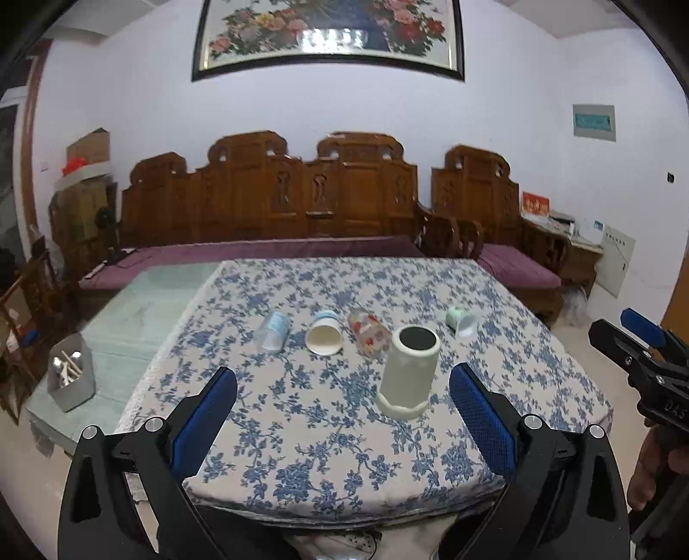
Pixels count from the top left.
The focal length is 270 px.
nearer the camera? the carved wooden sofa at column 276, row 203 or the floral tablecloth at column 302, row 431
Comparing the carved wooden sofa at column 276, row 203 with the floral tablecloth at column 302, row 431, the nearer to the camera is the floral tablecloth.
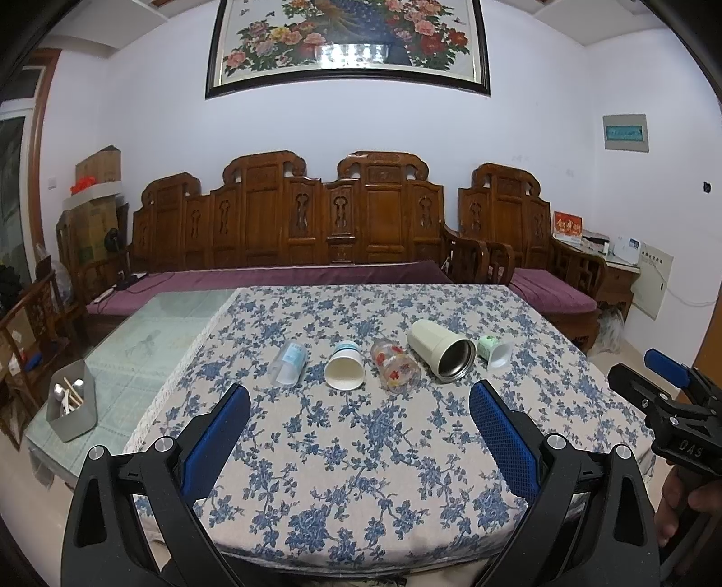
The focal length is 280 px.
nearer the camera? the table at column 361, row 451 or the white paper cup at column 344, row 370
Comparing the table at column 361, row 451 with the white paper cup at column 344, row 370, the nearer to the camera is the table.
